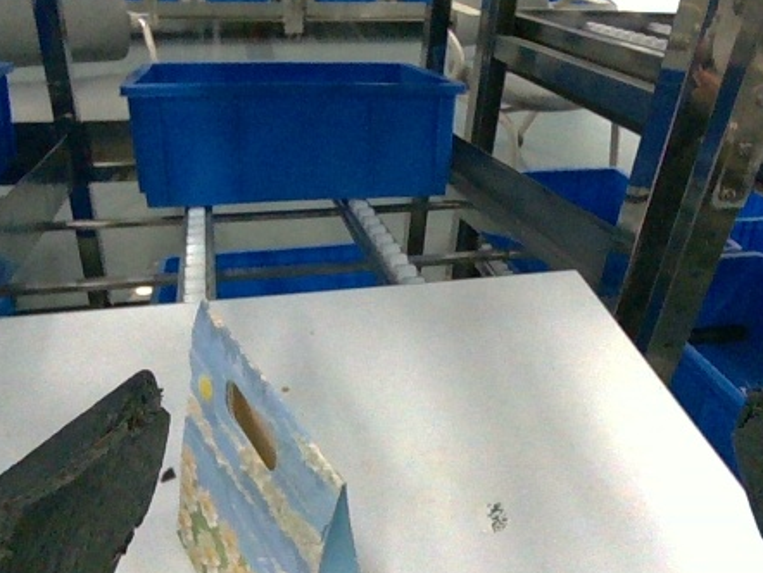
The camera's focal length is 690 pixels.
Question: Ignoring left-right and up-down, how far ahead of the fingers along the gripper's axis is the flower gift bag, in metres? Roughly is fine. Return JSON.
Answer: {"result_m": 0.11}

Question: The gripper must shift which way to line up with the flower gift bag, left or right? Return JSON.
Answer: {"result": "left"}

Question: How far vertically does the flower gift bag sit from the gripper's forward line, in the gripper's own frame, in metres? Roughly is fine. Return JSON. Use signs: + is down.
Answer: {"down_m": 0.18}

